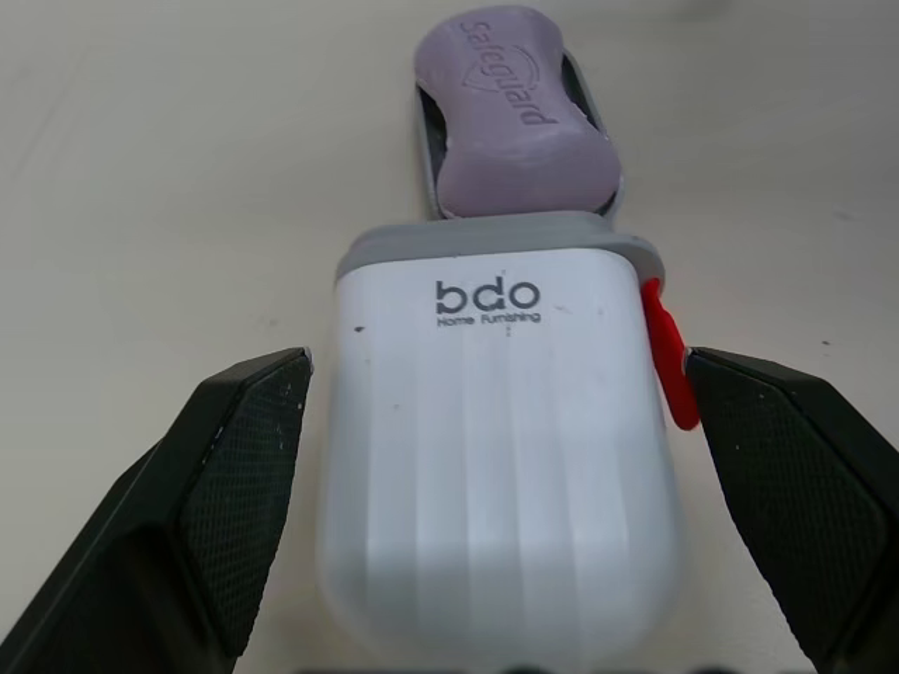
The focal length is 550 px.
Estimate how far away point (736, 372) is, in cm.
8.9
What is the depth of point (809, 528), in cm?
7.0
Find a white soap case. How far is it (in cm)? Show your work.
Pixel: (500, 448)
Opposite edges: (329, 443), (665, 443)
Size in the image = 665 - 329 = 336 px
True size ≈ 5.5 cm
Depth = focal length * true size / size in the image = 550 * 5.5 / 336 = 9.0 cm
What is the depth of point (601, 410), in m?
0.09
